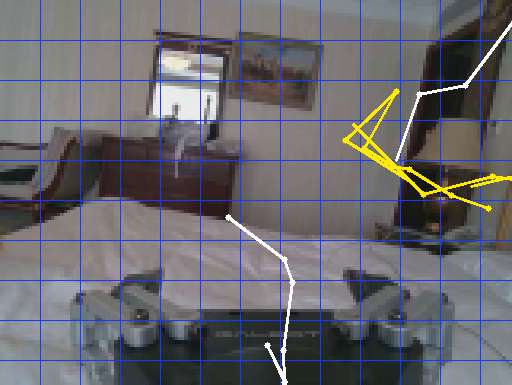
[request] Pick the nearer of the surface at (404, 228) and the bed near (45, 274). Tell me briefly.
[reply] Looks like the bed near (45, 274).
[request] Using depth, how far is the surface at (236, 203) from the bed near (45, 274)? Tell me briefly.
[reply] Best guess: 2.96 meters.
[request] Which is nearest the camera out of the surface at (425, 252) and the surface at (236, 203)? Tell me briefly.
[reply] The surface at (425, 252) is closer.
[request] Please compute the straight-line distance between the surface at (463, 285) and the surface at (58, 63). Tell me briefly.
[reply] roughly 3.86 meters
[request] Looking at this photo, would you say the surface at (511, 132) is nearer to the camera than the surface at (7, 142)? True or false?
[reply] True
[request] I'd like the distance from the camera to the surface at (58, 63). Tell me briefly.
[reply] Roughly 3.62 meters.
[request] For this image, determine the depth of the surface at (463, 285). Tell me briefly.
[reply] Roughly 1.22 meters from the viewpoint.
